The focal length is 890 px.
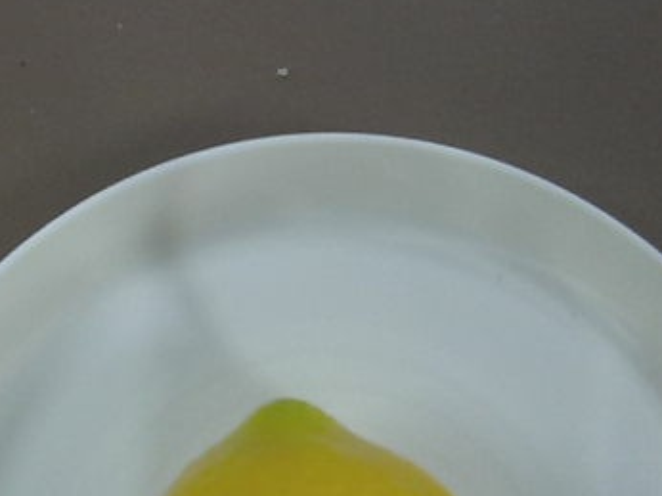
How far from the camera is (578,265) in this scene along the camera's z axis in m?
0.189

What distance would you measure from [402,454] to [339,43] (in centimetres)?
9.0

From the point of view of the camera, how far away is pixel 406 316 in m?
0.188

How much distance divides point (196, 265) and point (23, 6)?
0.237 ft

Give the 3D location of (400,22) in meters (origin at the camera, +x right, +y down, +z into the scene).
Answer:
(0.016, -0.051, 0.202)

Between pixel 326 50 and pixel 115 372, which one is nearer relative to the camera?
pixel 115 372

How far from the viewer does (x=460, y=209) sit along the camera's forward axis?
7.35 inches

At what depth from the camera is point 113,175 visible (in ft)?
0.623

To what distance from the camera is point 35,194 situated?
0.615ft

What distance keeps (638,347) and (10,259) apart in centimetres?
12.7

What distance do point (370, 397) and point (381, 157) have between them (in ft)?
0.161

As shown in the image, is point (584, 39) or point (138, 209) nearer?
point (138, 209)

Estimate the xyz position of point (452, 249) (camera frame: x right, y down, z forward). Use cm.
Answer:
(2.5, 0.0, 18.8)

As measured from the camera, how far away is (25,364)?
17.3 centimetres

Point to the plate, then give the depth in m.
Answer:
(0, 362), 0.171 m

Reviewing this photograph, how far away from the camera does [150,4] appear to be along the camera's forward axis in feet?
0.642

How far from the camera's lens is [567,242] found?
18.8 centimetres
